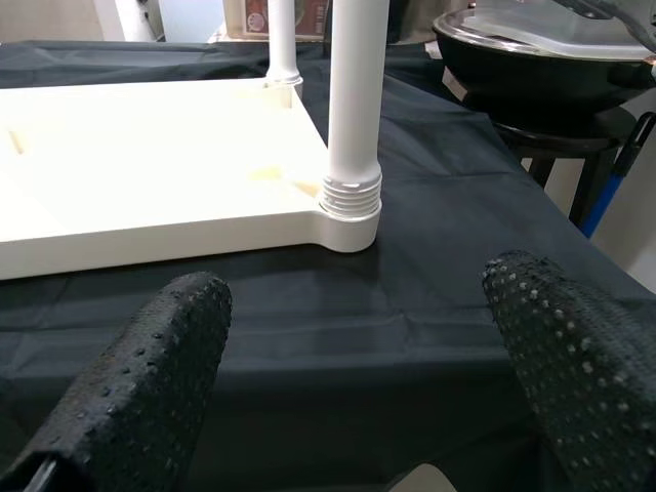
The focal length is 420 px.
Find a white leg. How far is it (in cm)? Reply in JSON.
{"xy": [352, 183], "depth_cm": 30.6}
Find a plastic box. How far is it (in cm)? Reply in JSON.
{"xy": [581, 43], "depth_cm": 50.7}
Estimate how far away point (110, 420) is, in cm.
5.5
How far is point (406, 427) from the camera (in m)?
0.26
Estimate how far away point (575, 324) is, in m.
0.07
